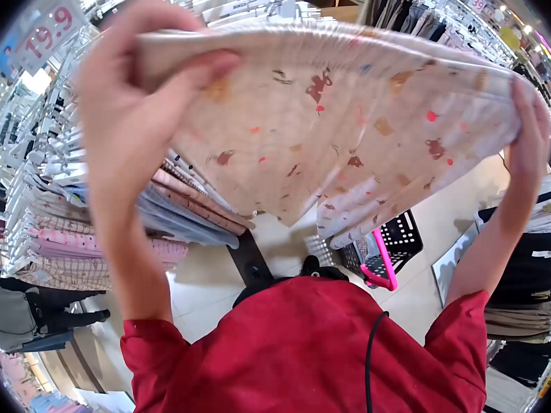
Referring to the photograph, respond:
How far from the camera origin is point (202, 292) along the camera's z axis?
4.623ft

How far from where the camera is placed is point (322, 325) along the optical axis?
302 millimetres

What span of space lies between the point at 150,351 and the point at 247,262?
131.1 cm

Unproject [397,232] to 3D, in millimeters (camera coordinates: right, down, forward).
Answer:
(785, 164, 1195)

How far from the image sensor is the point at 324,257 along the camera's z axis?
57.59 inches

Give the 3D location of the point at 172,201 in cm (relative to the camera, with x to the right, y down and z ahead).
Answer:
(-22.0, -1.1, 41.4)

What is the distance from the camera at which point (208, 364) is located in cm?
21.4

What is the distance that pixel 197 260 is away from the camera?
1.412 metres

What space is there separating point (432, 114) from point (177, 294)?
1.693 meters

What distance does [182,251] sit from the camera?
44.24 inches

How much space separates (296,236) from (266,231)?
0.214 m

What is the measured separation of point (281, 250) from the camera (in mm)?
1459

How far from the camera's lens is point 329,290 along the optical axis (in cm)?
41.3

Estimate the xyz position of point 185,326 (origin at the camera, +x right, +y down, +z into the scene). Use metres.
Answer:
(-0.707, 0.939, 1.348)

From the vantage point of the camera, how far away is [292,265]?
1436mm

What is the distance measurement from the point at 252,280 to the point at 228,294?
0.674ft
